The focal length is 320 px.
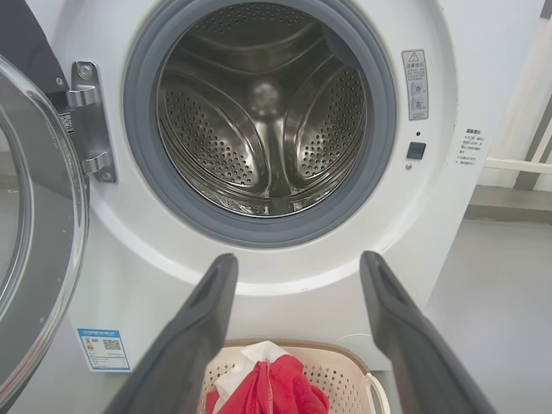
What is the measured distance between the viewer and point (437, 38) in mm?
345

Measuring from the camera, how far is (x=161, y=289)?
52.5 centimetres

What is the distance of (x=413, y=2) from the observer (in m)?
0.333

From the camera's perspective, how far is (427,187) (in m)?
0.427

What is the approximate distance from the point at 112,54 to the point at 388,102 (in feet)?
1.078

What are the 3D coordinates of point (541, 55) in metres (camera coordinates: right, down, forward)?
(1.021, -0.588, 1.151)

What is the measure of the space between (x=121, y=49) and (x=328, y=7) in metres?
0.235

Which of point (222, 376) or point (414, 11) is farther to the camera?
point (222, 376)

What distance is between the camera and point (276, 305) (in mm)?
524

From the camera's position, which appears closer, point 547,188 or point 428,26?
point 428,26

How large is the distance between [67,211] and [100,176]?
14.3cm

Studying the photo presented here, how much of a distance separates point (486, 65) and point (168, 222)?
45.6cm

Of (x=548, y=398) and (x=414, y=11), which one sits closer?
(x=414, y=11)

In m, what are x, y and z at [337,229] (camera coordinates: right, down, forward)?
(0.094, 0.035, 0.472)

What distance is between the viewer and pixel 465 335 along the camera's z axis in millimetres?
774

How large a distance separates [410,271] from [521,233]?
1295 mm

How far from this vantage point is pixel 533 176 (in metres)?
1.395

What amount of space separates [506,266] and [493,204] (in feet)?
1.095

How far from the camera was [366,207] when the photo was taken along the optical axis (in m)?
0.456

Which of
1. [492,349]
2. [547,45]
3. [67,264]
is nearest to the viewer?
[67,264]

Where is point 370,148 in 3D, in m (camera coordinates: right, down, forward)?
(0.127, -0.078, 0.424)

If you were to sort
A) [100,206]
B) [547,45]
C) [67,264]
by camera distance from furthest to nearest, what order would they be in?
[547,45] > [100,206] > [67,264]

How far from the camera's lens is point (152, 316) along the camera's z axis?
0.548 metres
